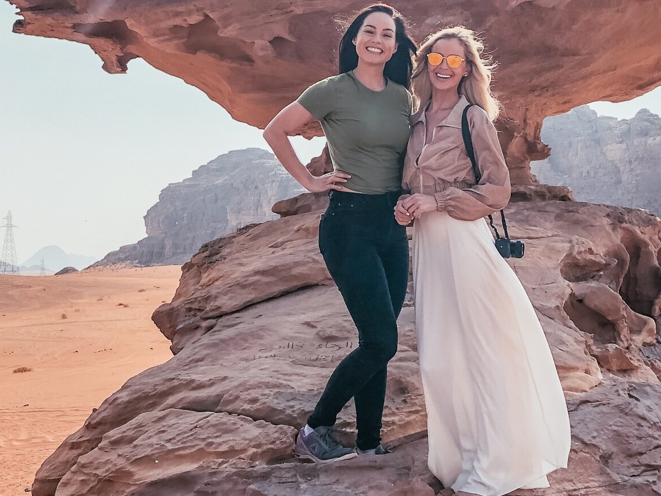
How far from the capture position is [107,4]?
28.3ft

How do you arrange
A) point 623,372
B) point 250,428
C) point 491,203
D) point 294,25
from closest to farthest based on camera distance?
point 491,203
point 250,428
point 623,372
point 294,25

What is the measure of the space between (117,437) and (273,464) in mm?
977

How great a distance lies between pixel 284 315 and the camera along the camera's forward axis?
5568mm

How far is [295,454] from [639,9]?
7269 mm

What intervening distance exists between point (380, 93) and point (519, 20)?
216 inches

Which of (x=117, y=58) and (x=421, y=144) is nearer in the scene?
(x=421, y=144)

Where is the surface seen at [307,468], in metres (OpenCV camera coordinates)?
(-0.10, 0.96, 3.73)

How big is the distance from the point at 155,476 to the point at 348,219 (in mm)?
1554

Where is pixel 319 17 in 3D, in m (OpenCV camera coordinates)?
(-0.11, -2.46, 8.39)

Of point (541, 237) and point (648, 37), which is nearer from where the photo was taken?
point (541, 237)

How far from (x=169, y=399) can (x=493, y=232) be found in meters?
2.10

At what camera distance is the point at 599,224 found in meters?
7.57

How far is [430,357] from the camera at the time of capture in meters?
3.59

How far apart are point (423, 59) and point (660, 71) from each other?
7.80 metres

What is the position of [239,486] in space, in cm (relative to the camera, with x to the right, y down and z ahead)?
(-39, 101, 365)

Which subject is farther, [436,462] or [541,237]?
[541,237]

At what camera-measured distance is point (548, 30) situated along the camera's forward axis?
342 inches

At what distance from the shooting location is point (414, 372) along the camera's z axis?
15.2 feet

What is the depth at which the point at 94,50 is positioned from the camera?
378 inches

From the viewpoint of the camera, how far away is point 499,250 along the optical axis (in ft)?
12.0

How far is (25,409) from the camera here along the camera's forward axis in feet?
43.1

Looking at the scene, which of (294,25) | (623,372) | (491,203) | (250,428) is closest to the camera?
(491,203)
